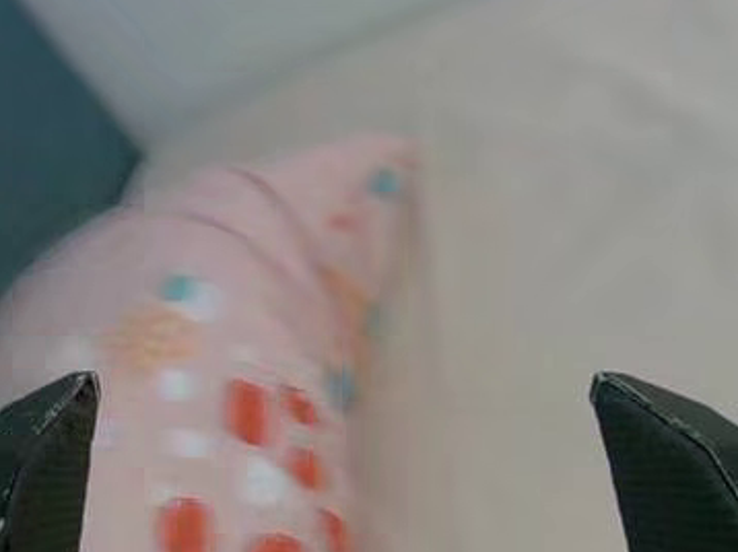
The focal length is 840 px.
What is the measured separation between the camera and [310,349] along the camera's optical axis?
0.517m

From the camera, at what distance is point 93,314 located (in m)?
0.499

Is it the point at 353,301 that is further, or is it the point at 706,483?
the point at 353,301

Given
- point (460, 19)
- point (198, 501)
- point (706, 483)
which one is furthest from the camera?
point (460, 19)

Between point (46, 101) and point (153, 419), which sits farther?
point (46, 101)

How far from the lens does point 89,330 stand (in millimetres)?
487

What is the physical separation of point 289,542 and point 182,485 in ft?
0.194

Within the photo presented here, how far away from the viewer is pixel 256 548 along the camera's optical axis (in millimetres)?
386

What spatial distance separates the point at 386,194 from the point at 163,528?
0.385 metres

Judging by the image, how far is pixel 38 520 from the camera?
0.083 metres

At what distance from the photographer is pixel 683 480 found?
9.3 cm

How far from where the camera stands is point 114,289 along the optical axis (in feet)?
1.677

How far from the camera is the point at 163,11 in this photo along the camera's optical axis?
0.902m

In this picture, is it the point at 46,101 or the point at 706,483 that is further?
the point at 46,101

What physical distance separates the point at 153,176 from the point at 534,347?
0.606m

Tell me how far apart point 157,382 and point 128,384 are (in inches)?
0.61

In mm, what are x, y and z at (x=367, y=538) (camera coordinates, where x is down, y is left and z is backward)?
(153, 1, -485)

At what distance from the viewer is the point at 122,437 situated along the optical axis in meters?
0.409

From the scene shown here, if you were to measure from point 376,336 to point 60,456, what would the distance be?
0.510m

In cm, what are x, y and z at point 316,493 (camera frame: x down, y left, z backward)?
(11.6, 2.8, -44.0)

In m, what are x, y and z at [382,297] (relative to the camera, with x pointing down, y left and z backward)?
(0.016, -0.009, -0.623)

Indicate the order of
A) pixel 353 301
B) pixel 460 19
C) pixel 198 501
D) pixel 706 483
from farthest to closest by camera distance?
pixel 460 19
pixel 353 301
pixel 198 501
pixel 706 483

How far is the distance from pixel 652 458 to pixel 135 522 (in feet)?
1.057
